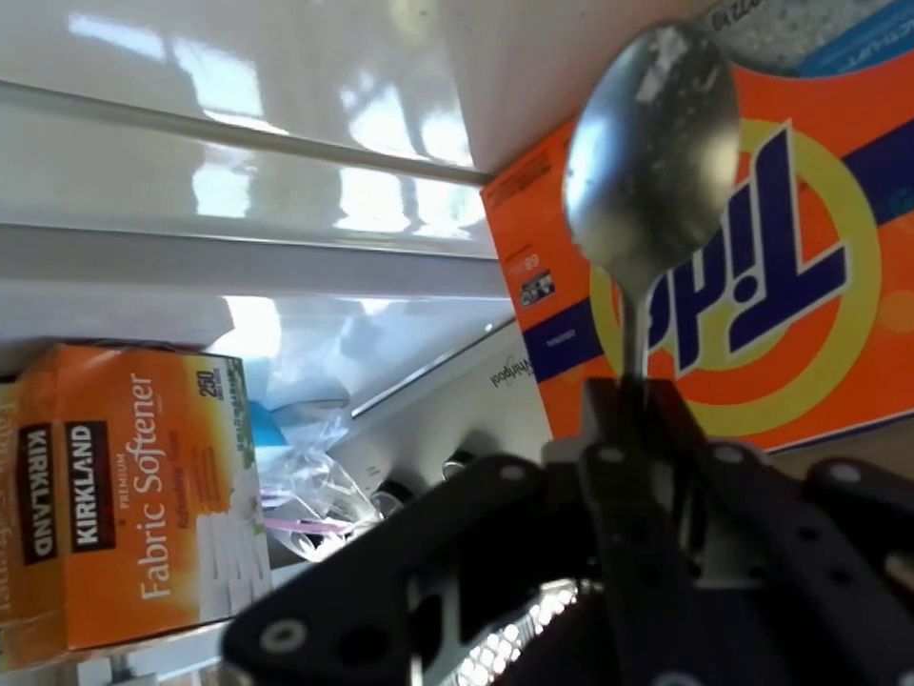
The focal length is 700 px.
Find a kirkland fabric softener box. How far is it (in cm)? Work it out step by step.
Location: (134, 506)
Opposite edges: (90, 345), (129, 643)
Apparent size = √((129 − 90)² + (643 − 345)²) = 301 px
Real size ≈ 18.5 cm
Depth = focal length × real size ÷ apparent size = 700 × 18.5 ÷ 301 = 43.0 cm
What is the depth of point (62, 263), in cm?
37.2
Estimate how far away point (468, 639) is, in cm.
11.1
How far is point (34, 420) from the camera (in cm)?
42.2
